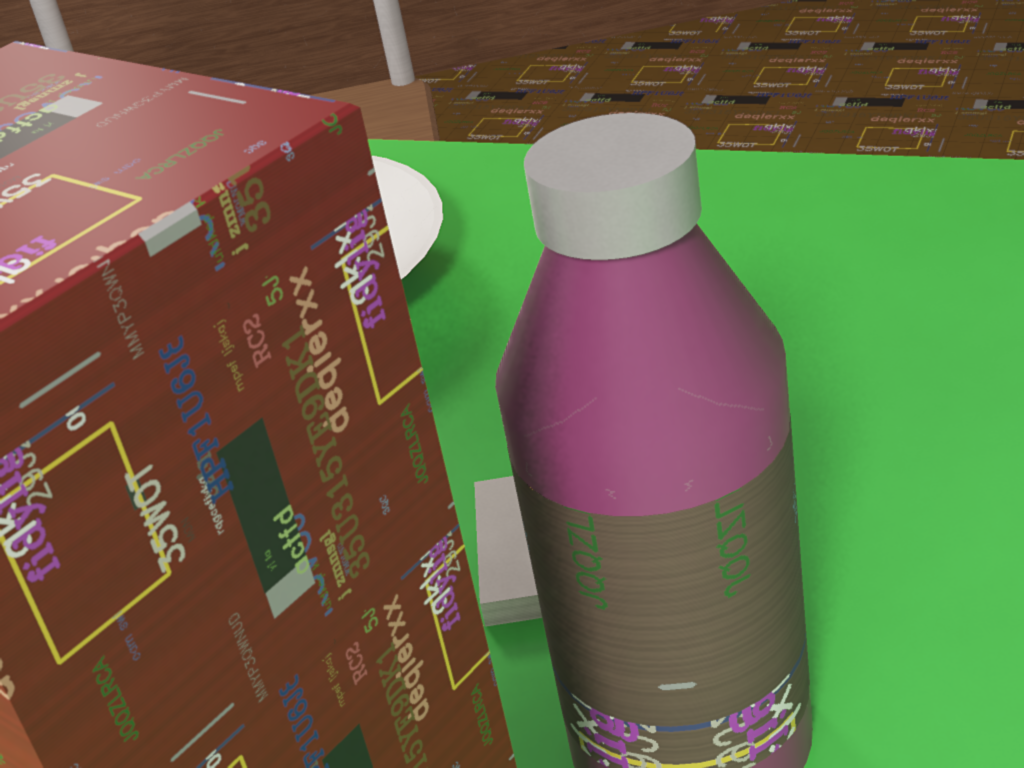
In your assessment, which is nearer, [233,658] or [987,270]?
[233,658]

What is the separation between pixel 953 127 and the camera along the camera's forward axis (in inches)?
96.80

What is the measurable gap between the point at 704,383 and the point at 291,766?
0.103m

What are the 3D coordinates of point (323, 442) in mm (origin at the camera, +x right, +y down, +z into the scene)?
(-24, 7, 189)

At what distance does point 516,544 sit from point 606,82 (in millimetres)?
2526

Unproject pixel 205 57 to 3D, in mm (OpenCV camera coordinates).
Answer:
(-604, -644, 2948)

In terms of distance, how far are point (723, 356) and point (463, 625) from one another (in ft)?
0.241

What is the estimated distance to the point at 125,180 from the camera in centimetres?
17.1

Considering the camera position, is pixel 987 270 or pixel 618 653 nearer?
pixel 618 653

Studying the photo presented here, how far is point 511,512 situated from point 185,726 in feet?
0.746

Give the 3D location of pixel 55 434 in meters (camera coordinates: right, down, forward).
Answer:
(-0.048, 0.005, 0.156)

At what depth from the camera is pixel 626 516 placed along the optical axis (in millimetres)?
272

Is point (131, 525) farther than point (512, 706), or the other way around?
point (512, 706)

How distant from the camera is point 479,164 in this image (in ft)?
1.984

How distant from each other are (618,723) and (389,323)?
14.2 centimetres

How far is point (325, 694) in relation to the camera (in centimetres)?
20.1

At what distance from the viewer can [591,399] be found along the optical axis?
10.38 inches

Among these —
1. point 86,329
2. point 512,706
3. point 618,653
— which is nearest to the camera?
point 86,329

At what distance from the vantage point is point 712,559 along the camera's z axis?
279 millimetres

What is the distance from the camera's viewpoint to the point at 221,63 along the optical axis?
2958mm

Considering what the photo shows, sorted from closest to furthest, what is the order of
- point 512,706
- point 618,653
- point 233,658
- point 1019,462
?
point 233,658 < point 618,653 < point 512,706 < point 1019,462

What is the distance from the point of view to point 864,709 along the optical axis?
339 mm
